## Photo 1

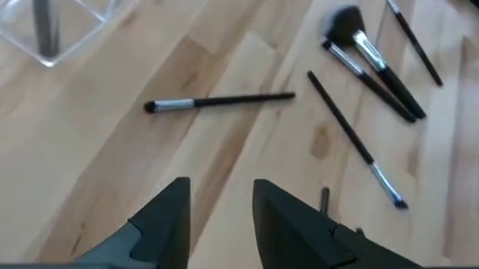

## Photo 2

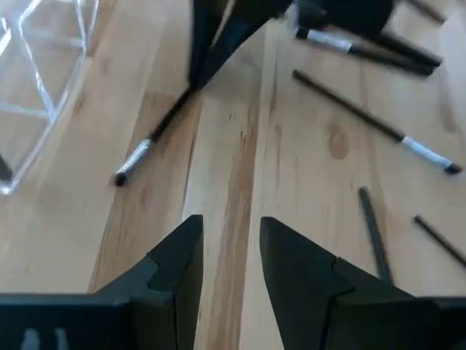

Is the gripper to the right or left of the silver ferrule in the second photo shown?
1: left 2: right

1

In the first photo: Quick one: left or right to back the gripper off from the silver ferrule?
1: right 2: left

2

